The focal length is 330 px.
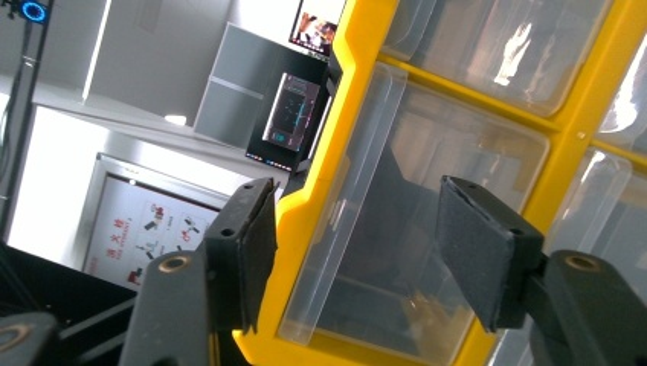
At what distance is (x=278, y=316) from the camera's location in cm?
13.5

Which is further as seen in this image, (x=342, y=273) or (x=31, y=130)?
(x=31, y=130)

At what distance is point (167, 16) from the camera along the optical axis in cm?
214.0

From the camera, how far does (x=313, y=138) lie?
1621mm

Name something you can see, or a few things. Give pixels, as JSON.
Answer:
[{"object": "clear drawer", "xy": [397, 221]}]

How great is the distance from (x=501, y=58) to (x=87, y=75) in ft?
7.334

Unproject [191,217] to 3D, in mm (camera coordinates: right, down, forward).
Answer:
(-525, 135, 1308)

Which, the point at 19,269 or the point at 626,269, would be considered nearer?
the point at 626,269

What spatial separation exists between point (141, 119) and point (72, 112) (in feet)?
1.279

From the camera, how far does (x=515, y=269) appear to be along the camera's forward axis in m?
0.072

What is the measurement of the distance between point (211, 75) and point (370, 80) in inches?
72.40

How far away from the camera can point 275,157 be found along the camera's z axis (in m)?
1.630

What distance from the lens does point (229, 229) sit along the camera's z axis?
0.241 feet

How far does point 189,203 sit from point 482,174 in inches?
51.49

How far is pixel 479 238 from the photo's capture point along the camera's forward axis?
8.1cm

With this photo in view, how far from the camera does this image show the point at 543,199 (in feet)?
0.453

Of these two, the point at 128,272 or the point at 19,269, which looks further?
the point at 128,272

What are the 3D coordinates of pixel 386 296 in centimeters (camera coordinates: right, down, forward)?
(2.8, 5.1, 14.8)
